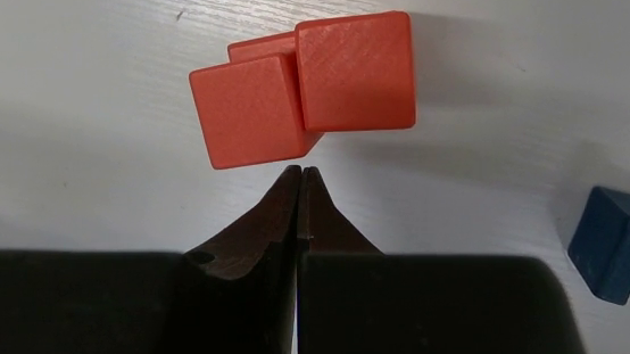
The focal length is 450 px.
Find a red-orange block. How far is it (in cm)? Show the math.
Pixel: (356, 58)
Endpoints: (299, 77), (412, 68)
Apparent size = √((412 − 299)² + (77 − 68)²) = 113 px
Physical size ≈ 2.9 cm
Distance = focal length × physical size ÷ apparent size = 450 × 2.9 ÷ 113 = 11.5 cm
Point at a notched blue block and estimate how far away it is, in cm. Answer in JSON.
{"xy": [621, 246], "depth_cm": 14.0}
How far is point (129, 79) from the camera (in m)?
0.20
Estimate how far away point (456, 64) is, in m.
0.17
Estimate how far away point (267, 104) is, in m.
0.12
